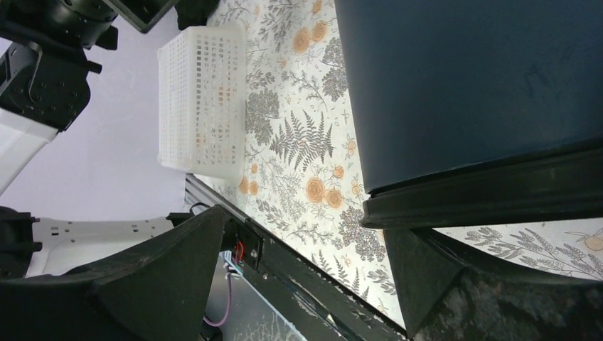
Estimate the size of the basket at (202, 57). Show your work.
Physical span ≈ 27.9 cm
Edges: (201, 27), (201, 174)
Apparent span = 174 - 27 = 147 px
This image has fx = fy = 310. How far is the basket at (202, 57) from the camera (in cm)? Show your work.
Distance = focal length × physical span / apparent span = 310 × 27.9 / 147 = 58.8 cm
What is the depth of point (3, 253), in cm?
36.1
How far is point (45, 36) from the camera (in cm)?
26.1
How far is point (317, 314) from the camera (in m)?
0.48
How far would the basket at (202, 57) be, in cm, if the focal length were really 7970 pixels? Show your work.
Distance = focal length × physical span / apparent span = 7970 × 27.9 / 147 = 1512.7 cm
